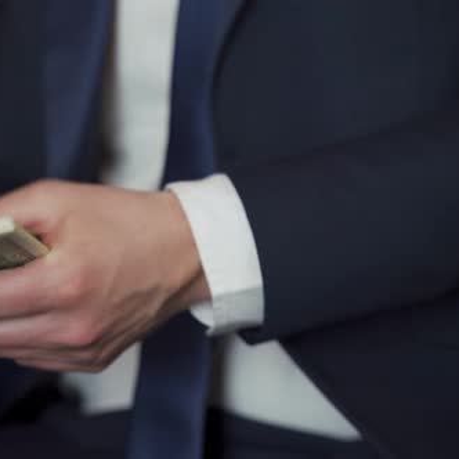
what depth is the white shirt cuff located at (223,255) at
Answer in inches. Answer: about 24.4 inches
